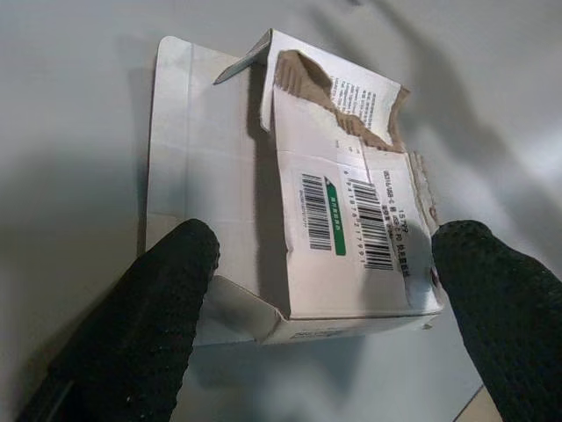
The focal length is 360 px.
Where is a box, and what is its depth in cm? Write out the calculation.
Pixel: (255, 157)
Edges: (278, 31), (298, 339)
Size in the image = sqrt((298 - 278)^2 + (339 - 31)^2) = 309 px
True size ≈ 10.4 cm
Depth = focal length * true size / size in the image = 360 * 10.4 / 309 = 12.1 cm
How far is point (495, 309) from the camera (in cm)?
7.1
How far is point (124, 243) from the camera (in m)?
0.098
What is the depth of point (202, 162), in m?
0.111
